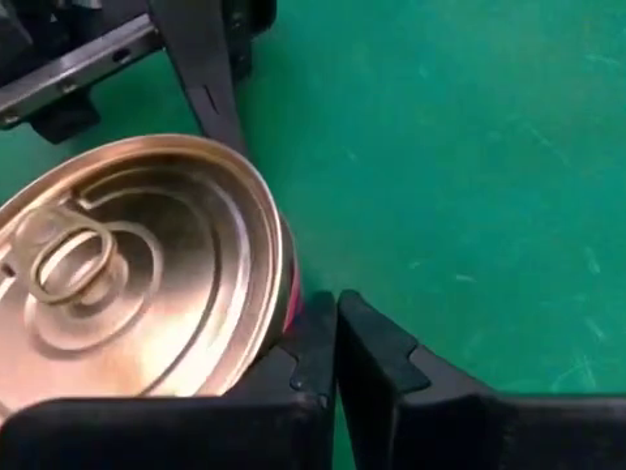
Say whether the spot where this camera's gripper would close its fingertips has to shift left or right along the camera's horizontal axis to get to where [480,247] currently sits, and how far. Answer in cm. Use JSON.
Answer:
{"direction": "right", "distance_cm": 4.5}

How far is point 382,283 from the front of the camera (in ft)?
0.427

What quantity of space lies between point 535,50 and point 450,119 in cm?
4.2

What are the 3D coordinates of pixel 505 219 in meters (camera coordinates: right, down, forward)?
(0.059, -0.005, 0.132)

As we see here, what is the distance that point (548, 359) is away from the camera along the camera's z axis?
0.373 feet

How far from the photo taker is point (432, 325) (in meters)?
0.122

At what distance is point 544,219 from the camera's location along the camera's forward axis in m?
0.130

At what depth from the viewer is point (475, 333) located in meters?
0.120

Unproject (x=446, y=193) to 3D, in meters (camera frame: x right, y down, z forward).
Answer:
(0.043, -0.013, 0.139)

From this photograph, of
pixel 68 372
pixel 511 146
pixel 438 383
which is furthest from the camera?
pixel 511 146

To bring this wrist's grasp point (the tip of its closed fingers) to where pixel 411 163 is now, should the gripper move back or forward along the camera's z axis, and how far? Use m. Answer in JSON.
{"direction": "forward", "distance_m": 0.036}

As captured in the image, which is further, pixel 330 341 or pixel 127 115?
pixel 127 115

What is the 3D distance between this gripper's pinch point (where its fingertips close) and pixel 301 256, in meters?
0.033

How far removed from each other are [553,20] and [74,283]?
0.601 ft

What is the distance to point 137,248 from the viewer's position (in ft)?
0.324

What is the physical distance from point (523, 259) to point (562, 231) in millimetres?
15

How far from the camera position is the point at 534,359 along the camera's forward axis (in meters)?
0.114

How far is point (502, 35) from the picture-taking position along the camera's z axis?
16.2 centimetres

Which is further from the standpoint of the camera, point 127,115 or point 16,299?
point 127,115

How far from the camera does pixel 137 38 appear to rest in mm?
135

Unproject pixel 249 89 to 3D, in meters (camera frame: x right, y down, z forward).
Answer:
(-0.027, -0.061, 0.174)

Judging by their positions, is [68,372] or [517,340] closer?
[68,372]

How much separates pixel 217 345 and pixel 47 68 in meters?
0.110

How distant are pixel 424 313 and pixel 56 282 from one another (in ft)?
0.320

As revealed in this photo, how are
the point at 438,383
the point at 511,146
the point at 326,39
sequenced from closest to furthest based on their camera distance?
the point at 438,383 → the point at 511,146 → the point at 326,39

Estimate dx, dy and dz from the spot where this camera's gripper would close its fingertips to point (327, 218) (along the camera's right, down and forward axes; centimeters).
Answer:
(-0.1, -2.4, 3.3)

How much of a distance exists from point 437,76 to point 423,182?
46mm
